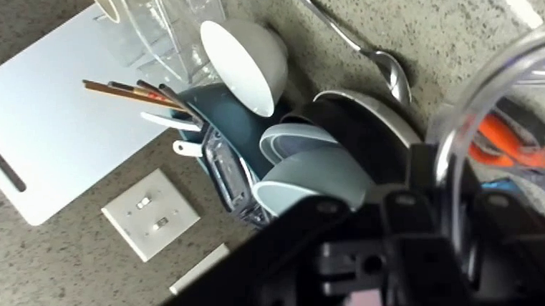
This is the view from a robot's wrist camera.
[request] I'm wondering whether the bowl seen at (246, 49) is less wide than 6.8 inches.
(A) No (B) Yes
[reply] B
